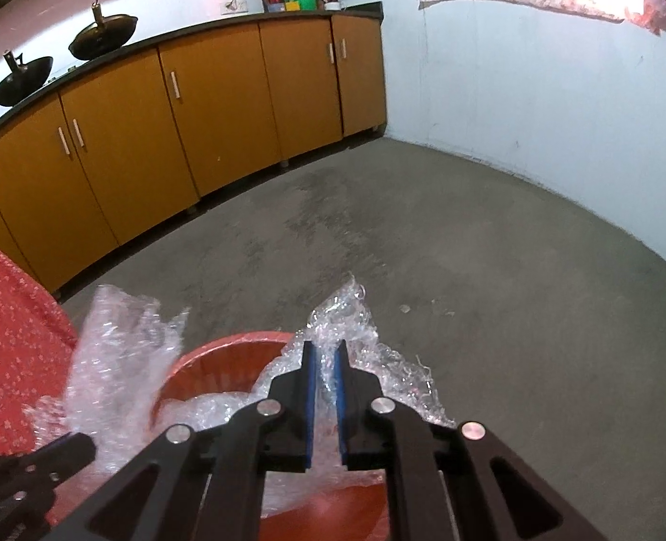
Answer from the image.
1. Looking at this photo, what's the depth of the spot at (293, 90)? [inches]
Estimated at 43.4 in.
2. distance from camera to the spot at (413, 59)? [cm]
It's about 119.6 cm away.
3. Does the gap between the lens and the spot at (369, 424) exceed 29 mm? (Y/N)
Y
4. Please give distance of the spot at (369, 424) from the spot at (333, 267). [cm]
Somewhere around 71.8 cm.
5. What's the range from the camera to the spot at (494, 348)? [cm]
The spot at (494, 348) sits about 54.0 cm away.
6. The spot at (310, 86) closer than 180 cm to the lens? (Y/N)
Y
